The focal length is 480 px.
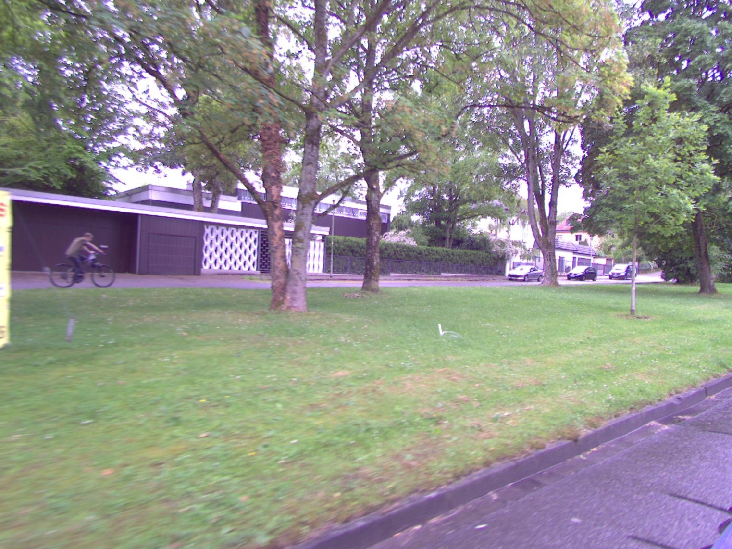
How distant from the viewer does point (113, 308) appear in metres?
9.26

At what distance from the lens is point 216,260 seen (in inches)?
1058

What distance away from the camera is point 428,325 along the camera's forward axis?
9.22 meters

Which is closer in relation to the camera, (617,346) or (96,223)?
(617,346)

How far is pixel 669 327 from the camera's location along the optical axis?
10.5m

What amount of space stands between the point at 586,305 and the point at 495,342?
8053 mm

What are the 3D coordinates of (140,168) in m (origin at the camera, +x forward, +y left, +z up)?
(35.08, 16.40, 7.47)

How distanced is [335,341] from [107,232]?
22076 millimetres

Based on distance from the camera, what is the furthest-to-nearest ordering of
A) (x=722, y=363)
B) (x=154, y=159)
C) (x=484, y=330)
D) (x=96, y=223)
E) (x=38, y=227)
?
(x=154, y=159) > (x=96, y=223) > (x=38, y=227) > (x=484, y=330) > (x=722, y=363)

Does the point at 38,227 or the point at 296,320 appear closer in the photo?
the point at 296,320

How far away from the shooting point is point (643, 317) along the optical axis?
40.2 feet

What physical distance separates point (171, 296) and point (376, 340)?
685 centimetres

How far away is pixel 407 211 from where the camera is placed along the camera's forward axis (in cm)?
4601

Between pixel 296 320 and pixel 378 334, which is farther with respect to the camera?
pixel 296 320

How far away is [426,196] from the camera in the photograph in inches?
1716

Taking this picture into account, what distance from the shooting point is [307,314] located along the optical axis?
9345 millimetres

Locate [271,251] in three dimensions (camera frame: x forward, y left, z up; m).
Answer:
(9.88, 1.93, 0.46)

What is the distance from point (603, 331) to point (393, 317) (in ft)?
13.9

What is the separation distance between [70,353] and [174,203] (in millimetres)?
27162

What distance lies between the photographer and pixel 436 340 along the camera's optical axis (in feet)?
25.2

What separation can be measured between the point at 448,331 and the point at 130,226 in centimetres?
2184

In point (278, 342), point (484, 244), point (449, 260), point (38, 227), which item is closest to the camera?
point (278, 342)

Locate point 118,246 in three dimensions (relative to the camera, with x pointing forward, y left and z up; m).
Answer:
(25.05, 12.78, 1.38)
